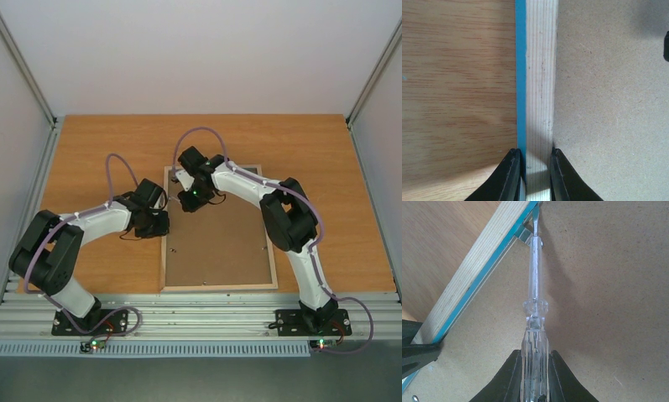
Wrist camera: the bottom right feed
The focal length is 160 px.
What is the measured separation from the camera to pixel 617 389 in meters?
0.102

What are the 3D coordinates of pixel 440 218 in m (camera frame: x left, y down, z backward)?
(0.073, -0.064, -0.127)

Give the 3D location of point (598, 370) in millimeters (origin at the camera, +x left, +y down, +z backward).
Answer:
(-41, 44, -103)

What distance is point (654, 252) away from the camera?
8.7 centimetres

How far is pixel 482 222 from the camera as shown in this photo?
4.65 inches

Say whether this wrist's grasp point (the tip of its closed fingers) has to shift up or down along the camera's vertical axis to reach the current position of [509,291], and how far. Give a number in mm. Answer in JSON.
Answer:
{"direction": "up", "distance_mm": 40}

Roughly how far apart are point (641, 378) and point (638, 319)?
0.117 ft

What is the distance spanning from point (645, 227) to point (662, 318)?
0.166 feet

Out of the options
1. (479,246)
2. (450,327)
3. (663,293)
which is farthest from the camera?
(450,327)

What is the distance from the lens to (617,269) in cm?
9.4

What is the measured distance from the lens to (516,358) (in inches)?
2.88

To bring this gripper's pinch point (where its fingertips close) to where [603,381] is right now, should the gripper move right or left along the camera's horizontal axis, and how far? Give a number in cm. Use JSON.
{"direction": "right", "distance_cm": 4.3}

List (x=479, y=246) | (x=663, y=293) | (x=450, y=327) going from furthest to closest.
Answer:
1. (x=450, y=327)
2. (x=479, y=246)
3. (x=663, y=293)

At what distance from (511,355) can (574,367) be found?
5.1cm

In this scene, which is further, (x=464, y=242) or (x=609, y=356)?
(x=464, y=242)

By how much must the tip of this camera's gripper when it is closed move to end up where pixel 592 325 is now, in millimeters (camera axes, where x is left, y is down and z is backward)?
(-35, -18, -7)

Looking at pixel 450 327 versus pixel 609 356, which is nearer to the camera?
pixel 609 356

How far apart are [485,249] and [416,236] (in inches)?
2.91

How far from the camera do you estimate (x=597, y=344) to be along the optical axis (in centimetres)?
10.3

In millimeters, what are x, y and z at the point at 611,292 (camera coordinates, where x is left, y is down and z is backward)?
(-46, -5, -96)

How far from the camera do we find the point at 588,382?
10.6cm

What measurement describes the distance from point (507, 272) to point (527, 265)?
14 millimetres

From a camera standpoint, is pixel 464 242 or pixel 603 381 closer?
pixel 603 381

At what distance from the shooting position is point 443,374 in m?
0.139

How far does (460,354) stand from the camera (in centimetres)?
13.0

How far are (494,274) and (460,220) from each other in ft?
0.170

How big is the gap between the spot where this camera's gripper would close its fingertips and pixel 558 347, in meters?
0.021
